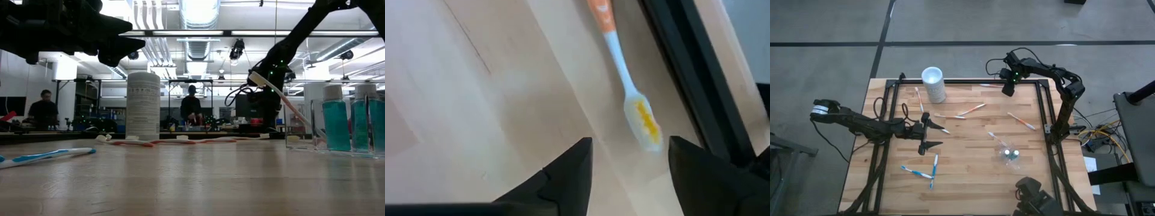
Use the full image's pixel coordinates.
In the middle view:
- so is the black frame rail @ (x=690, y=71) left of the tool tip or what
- Nope
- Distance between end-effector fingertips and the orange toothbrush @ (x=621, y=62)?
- 5.6 cm
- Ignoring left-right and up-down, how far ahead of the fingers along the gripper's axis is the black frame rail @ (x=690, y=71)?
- 3.7 cm
